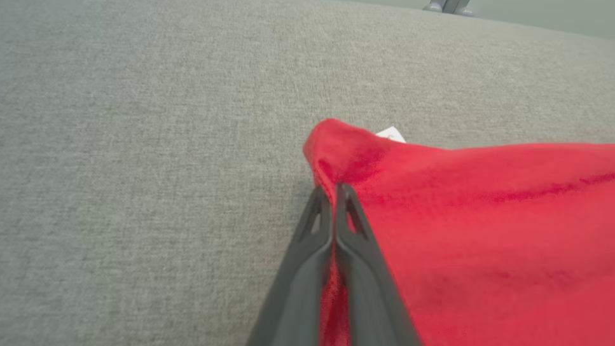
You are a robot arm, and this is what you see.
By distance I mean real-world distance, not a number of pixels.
The estimated distance from the spot at pixel (134,245) to the spot at pixel (76,271) is 0.02 m.
The vector from the spot at pixel (65,69) to the spot at pixel (501,341) has a length of 0.24 m.
The distance from the camera to the spot at pixel (65,69) exceeds that to the spot at pixel (76,271) by 0.06 m.
The depth of the spot at pixel (397,68) is 0.20 m.
